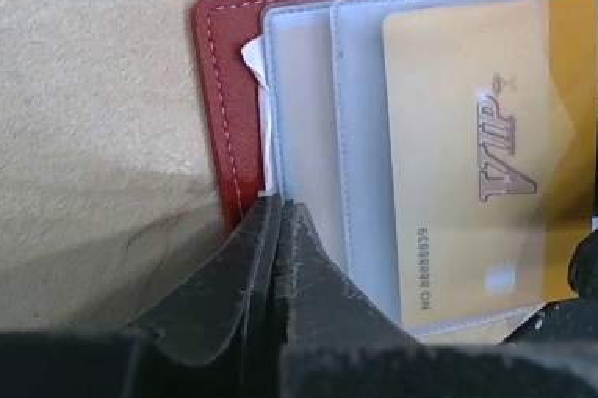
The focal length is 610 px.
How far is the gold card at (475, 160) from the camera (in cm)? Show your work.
Real span ~ 5.4 cm
Edge pixels: (393, 166), (595, 153)
Span in pixels = sqrt((595 - 393)**2 + (166 - 153)**2) = 202 px
Distance from the camera = focal length * real span / span in pixels = 610 * 5.4 / 202 = 16.3 cm
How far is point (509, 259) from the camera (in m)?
0.162
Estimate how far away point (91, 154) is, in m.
0.122
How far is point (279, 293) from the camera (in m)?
0.089
